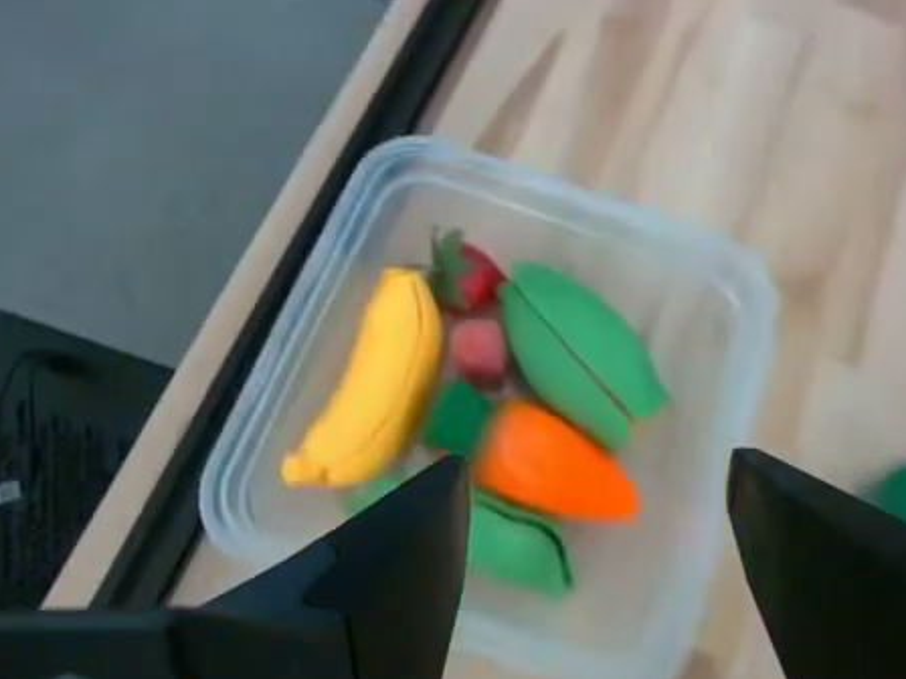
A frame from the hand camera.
[request] Quick sanity check: is the yellow banana closer than 10 inches to the end effector tips?
A. No
B. Yes
[reply] B
[request] How far would my fingertips travel in a straight line to get to the tupperware?
A. 10.6 inches
B. 6.2 inches
[reply] B
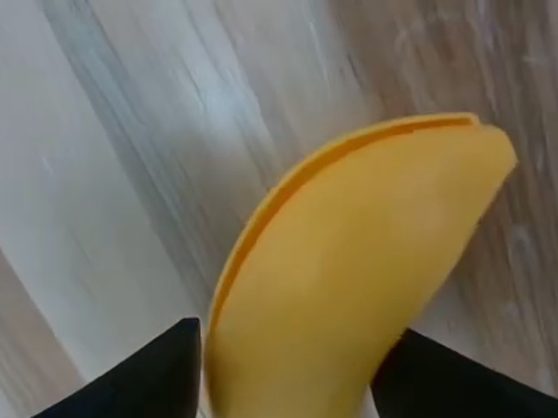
[request] Quick sanity check: is the yellow toy banana closer than 2.2 inches to the end effector tips?
A. No
B. Yes
[reply] B
